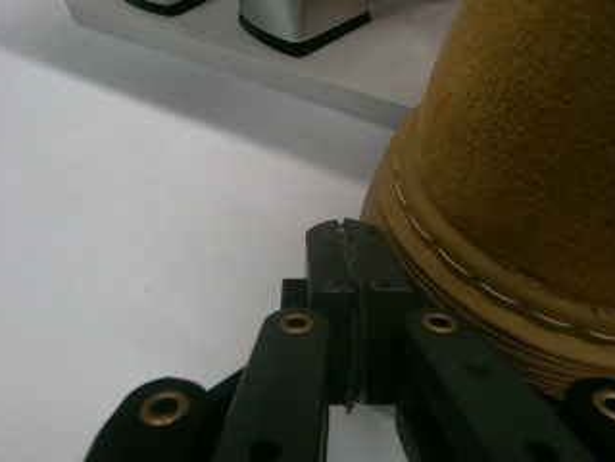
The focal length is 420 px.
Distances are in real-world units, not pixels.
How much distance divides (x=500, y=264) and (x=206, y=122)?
0.147m

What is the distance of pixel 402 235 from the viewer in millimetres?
87

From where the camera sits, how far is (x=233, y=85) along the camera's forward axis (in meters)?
0.200

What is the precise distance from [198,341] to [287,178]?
0.070m

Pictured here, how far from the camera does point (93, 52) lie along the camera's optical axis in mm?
222

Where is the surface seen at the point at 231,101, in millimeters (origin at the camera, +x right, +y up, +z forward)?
(-35, 60, 193)

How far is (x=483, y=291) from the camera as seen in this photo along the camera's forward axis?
0.253 ft

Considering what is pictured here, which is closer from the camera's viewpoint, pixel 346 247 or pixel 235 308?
pixel 346 247

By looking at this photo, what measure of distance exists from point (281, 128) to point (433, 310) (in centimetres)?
12.8

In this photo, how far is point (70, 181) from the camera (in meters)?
0.168

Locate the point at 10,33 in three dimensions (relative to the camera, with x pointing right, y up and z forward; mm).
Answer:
(-172, 114, 238)

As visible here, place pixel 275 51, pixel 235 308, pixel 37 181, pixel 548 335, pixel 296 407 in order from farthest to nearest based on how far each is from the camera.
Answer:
pixel 275 51 → pixel 37 181 → pixel 235 308 → pixel 548 335 → pixel 296 407

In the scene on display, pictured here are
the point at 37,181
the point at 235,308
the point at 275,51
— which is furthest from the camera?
the point at 275,51

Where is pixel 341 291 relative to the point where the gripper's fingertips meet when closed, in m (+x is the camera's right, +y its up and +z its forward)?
(-0.002, -0.005, -0.036)

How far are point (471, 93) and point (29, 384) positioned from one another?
13.8 centimetres

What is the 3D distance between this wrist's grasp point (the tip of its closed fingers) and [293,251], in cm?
3.4

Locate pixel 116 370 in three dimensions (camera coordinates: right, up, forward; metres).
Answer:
(-0.057, -0.041, 0.123)

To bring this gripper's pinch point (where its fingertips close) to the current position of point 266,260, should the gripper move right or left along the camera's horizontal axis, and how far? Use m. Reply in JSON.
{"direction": "left", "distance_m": 0.022}

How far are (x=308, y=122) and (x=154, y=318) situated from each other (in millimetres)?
103

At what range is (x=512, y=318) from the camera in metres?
0.075

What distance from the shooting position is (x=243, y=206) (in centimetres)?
15.6

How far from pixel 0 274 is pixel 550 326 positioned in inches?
6.53

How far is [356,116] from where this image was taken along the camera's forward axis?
18.2 cm

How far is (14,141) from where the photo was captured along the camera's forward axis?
0.184m

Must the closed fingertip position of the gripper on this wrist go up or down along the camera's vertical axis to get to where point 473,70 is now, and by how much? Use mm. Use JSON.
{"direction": "up", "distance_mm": 31}

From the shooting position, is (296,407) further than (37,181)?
No

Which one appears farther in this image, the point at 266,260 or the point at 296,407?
the point at 266,260
